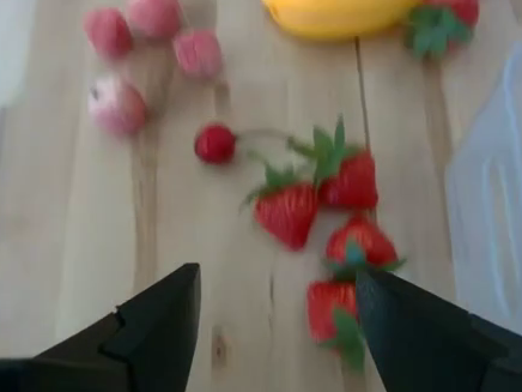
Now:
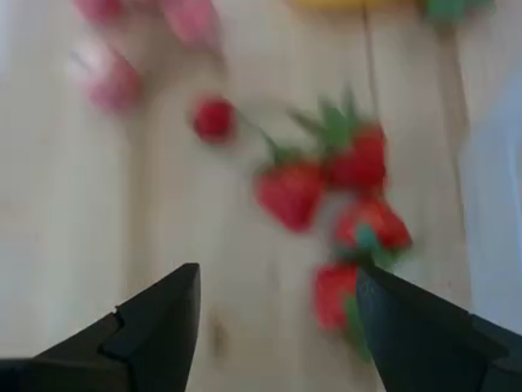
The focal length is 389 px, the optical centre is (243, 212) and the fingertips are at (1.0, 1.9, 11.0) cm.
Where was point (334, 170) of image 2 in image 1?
[327, 193]
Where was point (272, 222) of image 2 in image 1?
[270, 241]
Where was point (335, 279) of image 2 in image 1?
[329, 294]
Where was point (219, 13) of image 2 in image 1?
[221, 48]
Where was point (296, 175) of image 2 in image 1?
[292, 197]
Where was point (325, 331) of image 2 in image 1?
[318, 343]
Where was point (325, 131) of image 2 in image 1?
[318, 156]
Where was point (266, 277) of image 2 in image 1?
[264, 293]
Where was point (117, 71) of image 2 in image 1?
[128, 102]
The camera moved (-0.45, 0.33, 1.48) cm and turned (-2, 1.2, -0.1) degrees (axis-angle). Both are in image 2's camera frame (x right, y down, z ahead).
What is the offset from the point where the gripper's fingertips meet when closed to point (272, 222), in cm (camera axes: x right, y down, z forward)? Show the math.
Match in image 1: (270, 241)
Lens distortion: small
With the camera's turn undone = (270, 241) rotated by (2, -1.2, 0.1) degrees = (262, 227)
Parallax in x = 262 - 272 = -10 px
Pixels from centre = 262 - 243 = 19 px
Depth = (focal length * move right - pixels from centre * move ahead) / parallax = (389 * (-0.45) - 19 * 1.48) / (-10) = (-175.05 - 28.12) / (-10) = -203.17 / (-10) = 20.3 cm
Right of the camera = (x - centre x) * depth / focal length = (272 - 243) * 20.3 / 389 = 1.5 cm
Down from the camera = (y - centre y) * depth / focal length = (222 - 212) * 20.3 / 389 = 0.5 cm
Offset = (right, down, depth) - fingertips = (1.5, 0.5, 20.3) - (1.0, 1.9, 11.0) = (0.5, -1.4, 9.3) cm
Between the fingers? no
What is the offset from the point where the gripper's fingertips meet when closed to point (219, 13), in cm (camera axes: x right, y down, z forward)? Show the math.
Match in image 1: (221, 48)
Lens distortion: small
With the camera's turn undone = (221, 48) rotated by (2, -1.2, 0.1) degrees = (213, 31)
Parallax in y = 31 - 13 = 18 px
Pixels from centre = 31 - 212 = -181 px
Depth = (focal length * move down - pixels from centre * move ahead) / parallax = (389 * 0.33 - (-181) * 1.48) / 18 = (128.37 - (-267.88)) / 18 = 396.25 / 18 = 22.0 cm
Right of the camera = (x - centre x) * depth / focal length = (219 - 243) * 22.0 / 389 = -1.4 cm
Down from the camera = (y - centre y) * depth / focal length = (13 - 212) * 22.0 / 389 = -11.3 cm
Offset = (right, down, depth) - fingertips = (-1.4, -11.3, 22.0) - (1.0, 1.9, 11.0) = (-2.4, -13.2, 11.0) cm
Between the fingers? no
